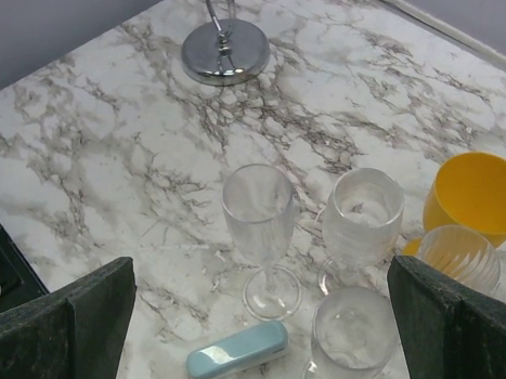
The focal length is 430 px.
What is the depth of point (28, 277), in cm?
51.5
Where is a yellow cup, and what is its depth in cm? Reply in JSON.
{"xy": [480, 197], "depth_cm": 39.4}
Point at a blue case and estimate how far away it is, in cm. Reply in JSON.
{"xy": [236, 352], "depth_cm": 41.6}
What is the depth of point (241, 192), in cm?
32.8
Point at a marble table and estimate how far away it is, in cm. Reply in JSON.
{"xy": [96, 143], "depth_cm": 62.0}
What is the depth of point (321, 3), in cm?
77.5
